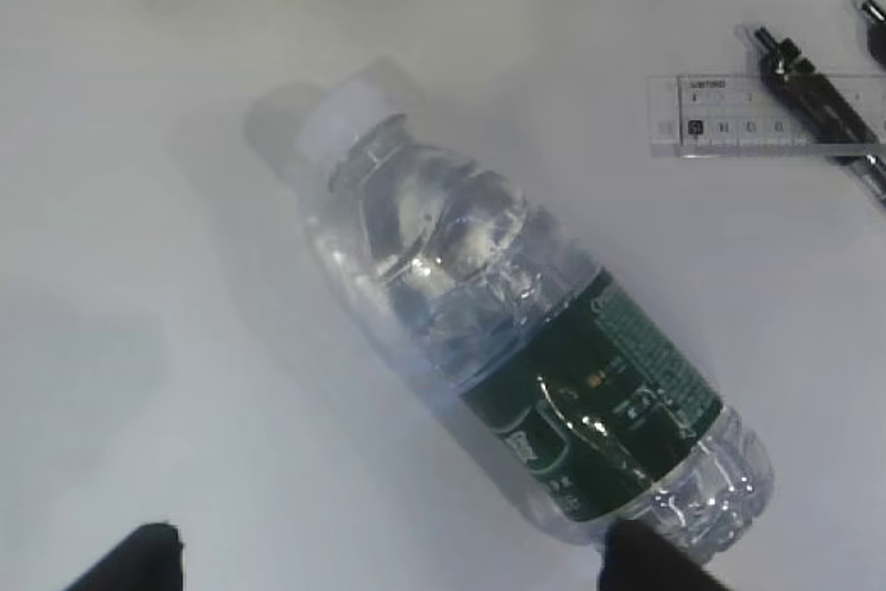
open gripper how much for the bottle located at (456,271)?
~5.7 centimetres
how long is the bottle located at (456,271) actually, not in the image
~17.7 centimetres
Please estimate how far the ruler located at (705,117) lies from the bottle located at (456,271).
~12.5 centimetres
